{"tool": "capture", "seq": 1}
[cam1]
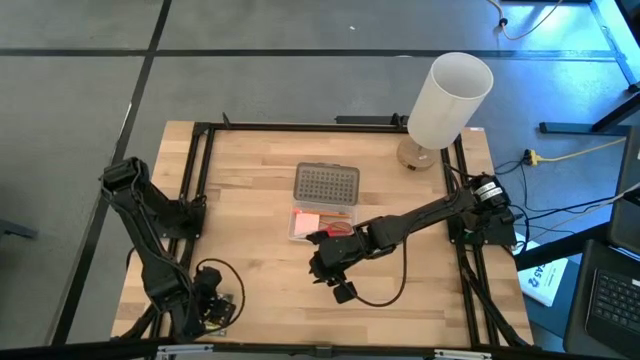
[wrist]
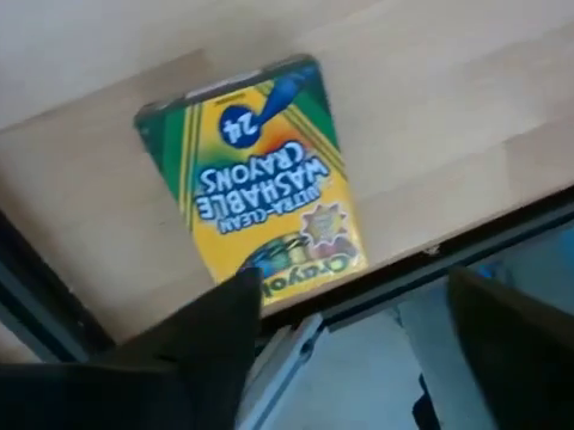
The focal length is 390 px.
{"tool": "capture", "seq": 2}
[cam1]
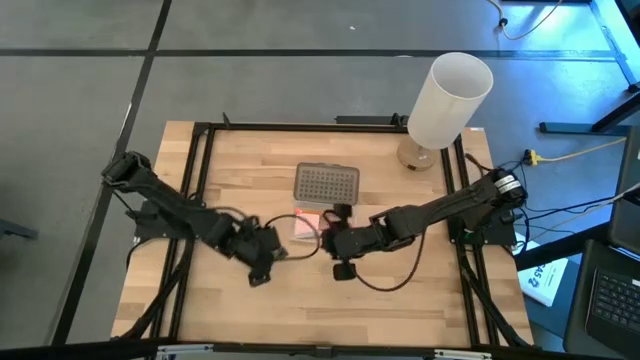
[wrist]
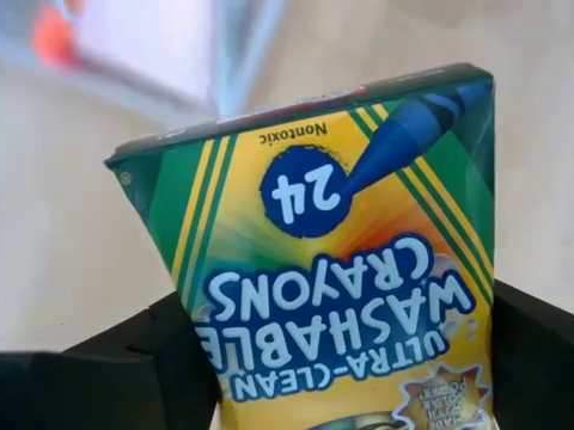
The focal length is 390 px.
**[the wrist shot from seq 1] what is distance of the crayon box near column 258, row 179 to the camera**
about 16.2 cm

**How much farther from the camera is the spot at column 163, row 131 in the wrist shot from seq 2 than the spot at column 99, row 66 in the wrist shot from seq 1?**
5.8 cm

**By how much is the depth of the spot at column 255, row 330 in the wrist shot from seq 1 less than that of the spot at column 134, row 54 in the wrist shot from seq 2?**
12.5 cm

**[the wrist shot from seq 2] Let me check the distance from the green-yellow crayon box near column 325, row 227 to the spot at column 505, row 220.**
about 19.1 cm

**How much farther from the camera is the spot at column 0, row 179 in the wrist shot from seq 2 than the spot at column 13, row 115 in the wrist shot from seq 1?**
5.6 cm

